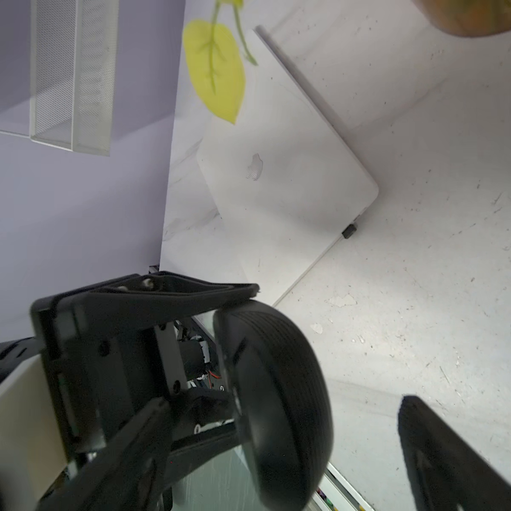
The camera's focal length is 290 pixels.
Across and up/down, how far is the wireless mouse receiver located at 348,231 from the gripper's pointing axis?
6.6 centimetres to the right; 2.6 centimetres down
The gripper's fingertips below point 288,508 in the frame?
No
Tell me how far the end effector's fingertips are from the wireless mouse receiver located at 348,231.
Roughly 21.6 centimetres
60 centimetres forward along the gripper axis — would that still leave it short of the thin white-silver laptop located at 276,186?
No
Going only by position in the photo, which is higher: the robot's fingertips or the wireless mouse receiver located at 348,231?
The wireless mouse receiver located at 348,231
